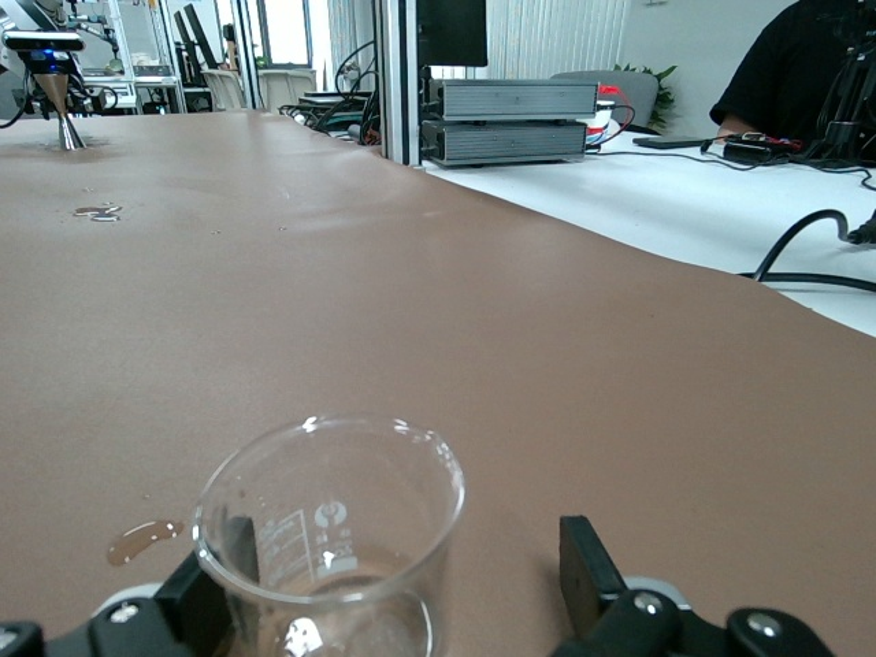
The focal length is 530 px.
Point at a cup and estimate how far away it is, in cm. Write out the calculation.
Location: (329, 549)
Endpoints: (193, 536), (451, 536)
Span in pixels = 451 − 193 = 258 px
Actual span ≈ 7.7 cm
Distance = focal length × actual span ÷ span in pixels = 530 × 7.7 ÷ 258 = 15.8 cm
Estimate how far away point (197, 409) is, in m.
0.23
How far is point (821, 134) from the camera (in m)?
0.86
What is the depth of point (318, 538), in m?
0.17
